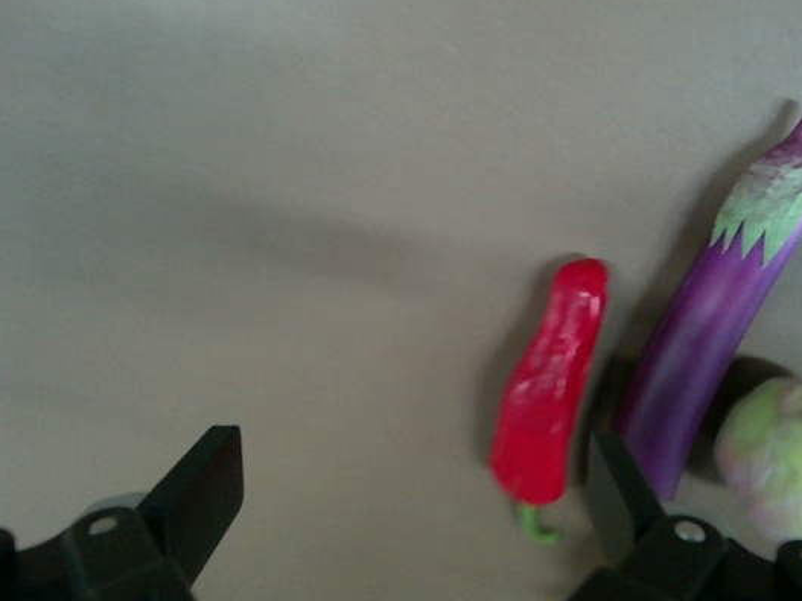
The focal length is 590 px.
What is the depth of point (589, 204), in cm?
29.9
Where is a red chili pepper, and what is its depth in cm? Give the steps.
Location: (537, 410)
Opposite edges: (507, 387), (579, 402)
Size in pixels = sqrt((579 - 507)**2 + (402 - 387)**2) = 74 px
Actual size ~ 3.6 cm
Distance = focal length * actual size / size in pixels = 590 * 3.6 / 74 = 28.7 cm
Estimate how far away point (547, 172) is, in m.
0.297
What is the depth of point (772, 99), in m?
0.279
